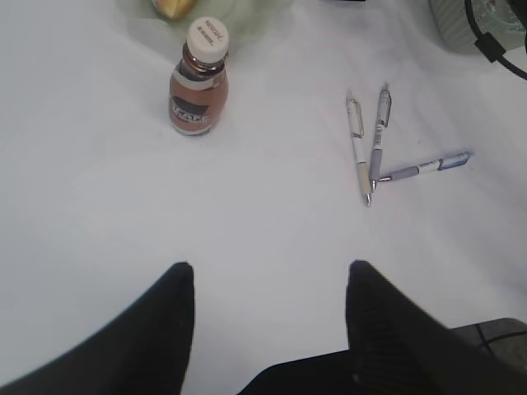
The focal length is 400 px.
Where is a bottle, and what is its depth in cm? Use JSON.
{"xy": [198, 80], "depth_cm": 35.1}
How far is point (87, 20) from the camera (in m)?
0.463
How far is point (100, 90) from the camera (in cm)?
45.0
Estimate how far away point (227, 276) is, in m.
0.440
